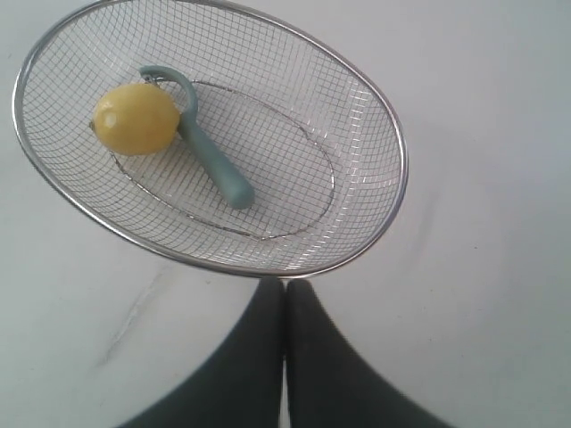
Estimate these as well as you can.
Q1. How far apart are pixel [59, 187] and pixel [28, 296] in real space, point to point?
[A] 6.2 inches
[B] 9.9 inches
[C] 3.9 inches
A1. [C] 3.9 inches

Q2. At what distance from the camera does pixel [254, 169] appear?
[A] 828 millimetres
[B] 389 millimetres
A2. [B] 389 millimetres

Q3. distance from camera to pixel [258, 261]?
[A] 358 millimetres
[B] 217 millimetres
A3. [A] 358 millimetres

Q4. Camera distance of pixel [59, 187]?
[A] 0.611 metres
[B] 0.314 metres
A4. [B] 0.314 metres

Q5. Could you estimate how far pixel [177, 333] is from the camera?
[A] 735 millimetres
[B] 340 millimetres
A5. [B] 340 millimetres

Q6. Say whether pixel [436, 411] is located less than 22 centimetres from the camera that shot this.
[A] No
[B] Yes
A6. [A] No

